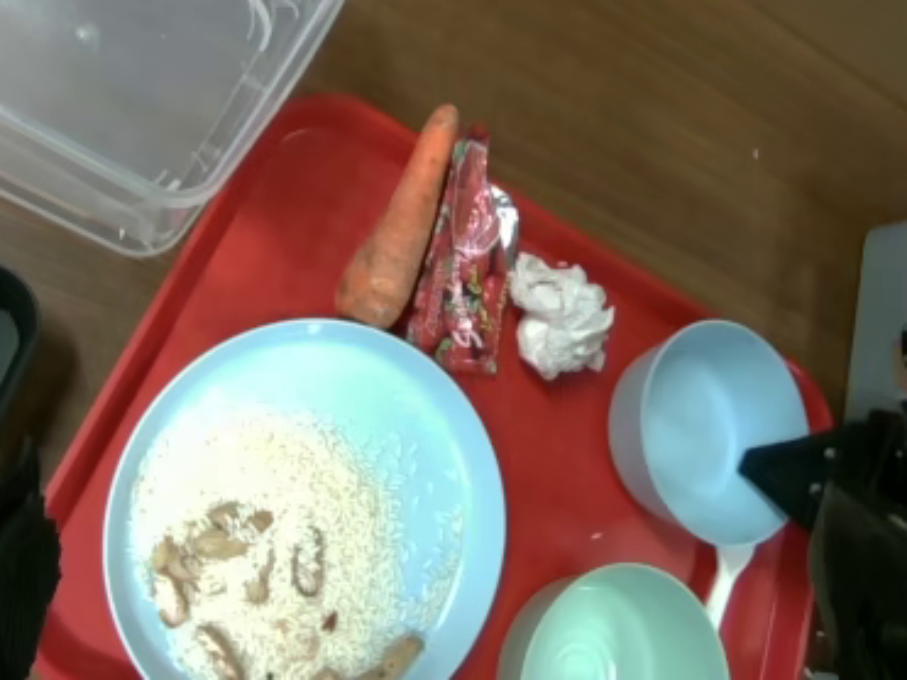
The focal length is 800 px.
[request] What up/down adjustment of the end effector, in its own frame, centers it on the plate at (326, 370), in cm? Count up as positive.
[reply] -15.5
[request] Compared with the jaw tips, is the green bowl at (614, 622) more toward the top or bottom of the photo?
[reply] bottom
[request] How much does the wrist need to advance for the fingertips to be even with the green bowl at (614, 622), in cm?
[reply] 21.3
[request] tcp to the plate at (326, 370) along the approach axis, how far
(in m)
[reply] 0.251
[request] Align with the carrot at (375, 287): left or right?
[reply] left
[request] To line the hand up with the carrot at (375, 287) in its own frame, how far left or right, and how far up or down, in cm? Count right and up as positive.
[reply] -2.9, -11.6
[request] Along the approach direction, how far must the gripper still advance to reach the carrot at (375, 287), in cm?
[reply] 26.5
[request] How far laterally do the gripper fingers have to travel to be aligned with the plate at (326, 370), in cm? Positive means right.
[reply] -5.3
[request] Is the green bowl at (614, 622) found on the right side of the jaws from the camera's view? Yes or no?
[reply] yes
